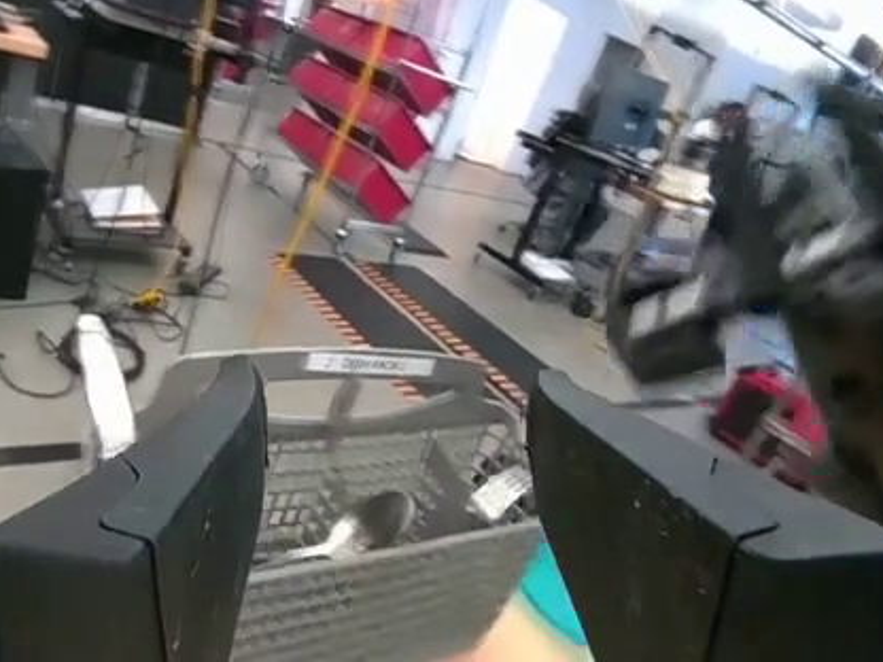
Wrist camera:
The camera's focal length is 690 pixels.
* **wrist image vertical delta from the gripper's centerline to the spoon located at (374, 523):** down 20.5 cm
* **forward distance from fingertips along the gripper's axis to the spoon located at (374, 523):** 22.6 cm
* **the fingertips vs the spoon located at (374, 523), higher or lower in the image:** higher
